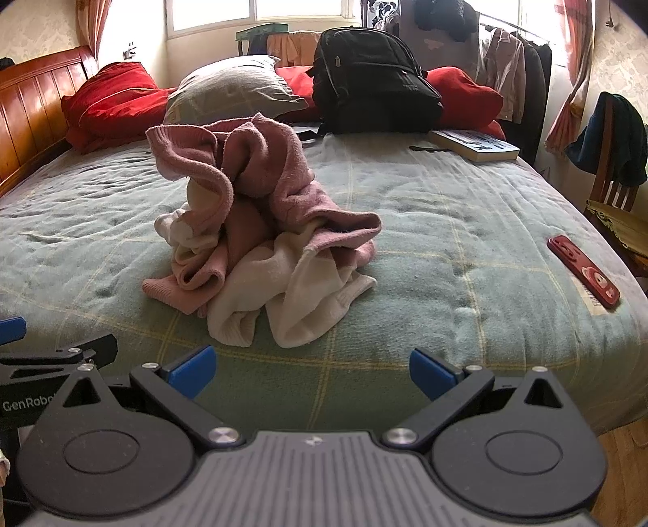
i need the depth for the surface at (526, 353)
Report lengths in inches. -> 10.1 in
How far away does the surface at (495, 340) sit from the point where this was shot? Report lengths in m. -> 0.269 m
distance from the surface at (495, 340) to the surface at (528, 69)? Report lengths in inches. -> 80.6 in
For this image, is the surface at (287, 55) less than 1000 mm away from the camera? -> no
